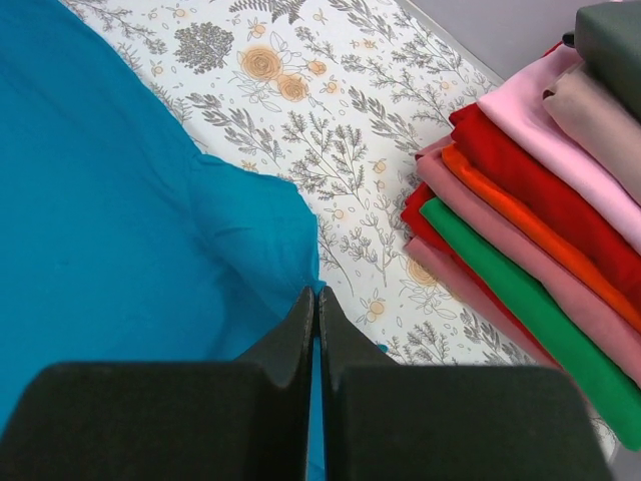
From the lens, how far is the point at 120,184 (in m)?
0.332

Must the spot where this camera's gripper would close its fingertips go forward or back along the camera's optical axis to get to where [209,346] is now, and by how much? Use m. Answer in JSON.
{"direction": "forward", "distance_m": 0.158}

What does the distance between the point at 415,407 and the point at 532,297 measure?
0.322m

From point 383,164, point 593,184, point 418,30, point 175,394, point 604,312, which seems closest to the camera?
point 175,394

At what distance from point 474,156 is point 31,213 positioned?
350mm

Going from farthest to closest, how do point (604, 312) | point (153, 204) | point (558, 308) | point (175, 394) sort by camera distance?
point (153, 204) → point (558, 308) → point (604, 312) → point (175, 394)

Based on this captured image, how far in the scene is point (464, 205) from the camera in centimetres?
31.3

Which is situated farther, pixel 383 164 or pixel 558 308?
pixel 383 164

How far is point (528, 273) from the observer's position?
12.12 inches

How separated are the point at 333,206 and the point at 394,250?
7.1 centimetres

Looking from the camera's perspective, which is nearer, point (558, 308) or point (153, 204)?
point (558, 308)

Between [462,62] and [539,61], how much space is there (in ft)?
0.548

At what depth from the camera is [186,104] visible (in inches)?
14.68

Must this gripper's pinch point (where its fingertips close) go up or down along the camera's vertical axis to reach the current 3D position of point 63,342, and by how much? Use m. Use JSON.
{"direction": "down", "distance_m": 0.055}

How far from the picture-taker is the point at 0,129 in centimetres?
32.8

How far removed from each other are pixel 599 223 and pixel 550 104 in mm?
85

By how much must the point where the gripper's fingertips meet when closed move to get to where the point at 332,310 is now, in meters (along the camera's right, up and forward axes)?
(0.005, 0.000, -0.033)

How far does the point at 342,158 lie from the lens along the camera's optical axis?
389 millimetres

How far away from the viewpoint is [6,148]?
32.5cm

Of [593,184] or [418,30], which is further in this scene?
[418,30]

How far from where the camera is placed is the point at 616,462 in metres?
0.362

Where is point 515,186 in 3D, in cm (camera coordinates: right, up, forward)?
(13.9, 4.2, 28.0)

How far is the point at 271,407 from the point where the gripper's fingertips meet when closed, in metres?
0.104

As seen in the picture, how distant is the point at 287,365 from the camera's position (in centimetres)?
7.7

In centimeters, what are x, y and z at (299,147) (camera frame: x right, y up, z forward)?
(-2.0, 9.4, 38.3)

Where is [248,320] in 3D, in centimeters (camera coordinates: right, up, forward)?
(-5.7, -5.9, 31.1)

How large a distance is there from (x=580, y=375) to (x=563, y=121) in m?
0.199
